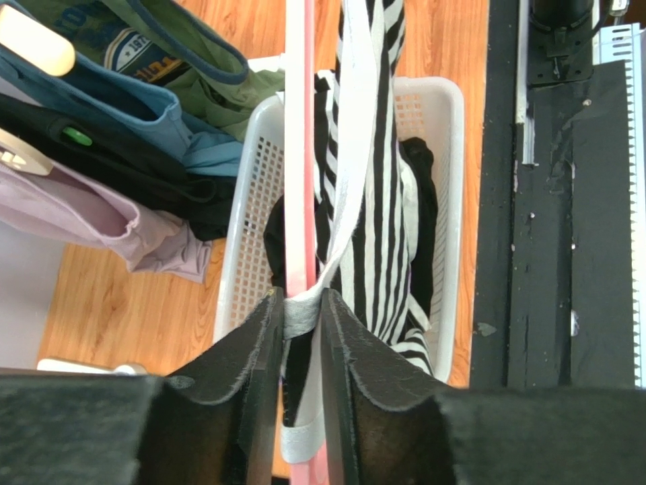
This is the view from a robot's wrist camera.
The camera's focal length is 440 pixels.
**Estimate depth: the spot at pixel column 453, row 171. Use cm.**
45.7 cm

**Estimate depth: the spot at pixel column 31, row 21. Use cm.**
28.2 cm

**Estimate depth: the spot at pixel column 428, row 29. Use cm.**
63.2 cm

